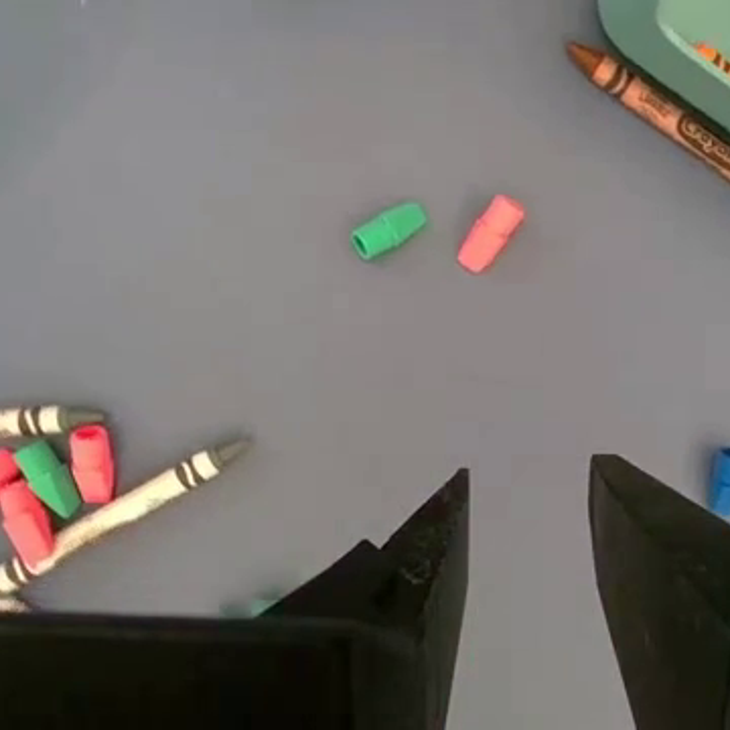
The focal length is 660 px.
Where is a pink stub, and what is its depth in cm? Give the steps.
Pixel: (497, 224)
Edges: (467, 266), (512, 202)
Size in pixels = √((512 − 467)² + (266 − 202)²) = 78 px
True size ≈ 2.5 cm
Distance from the camera = focal length × true size / size in pixels = 660 × 2.5 / 78 = 21.2 cm
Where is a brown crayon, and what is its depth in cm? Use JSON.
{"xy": [601, 67], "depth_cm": 20.8}
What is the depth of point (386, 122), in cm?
21.0
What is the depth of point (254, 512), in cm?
21.6
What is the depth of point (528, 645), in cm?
22.8
